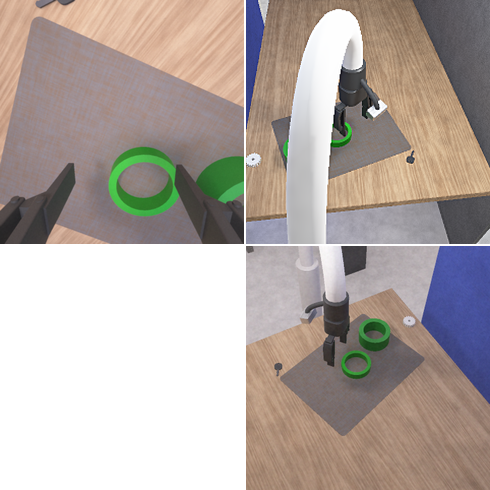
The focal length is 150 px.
| depth at point x=234, y=149 (cm) | 21.1 |
| point x=56, y=8 vs point x=231, y=140 farther | point x=231, y=140 |
| farther target (point x=82, y=173, point x=231, y=75) | point x=82, y=173 |
| point x=9, y=112 camera depth (cm) | 21.3 |
| point x=116, y=69 distance to camera (cm) | 19.1 |
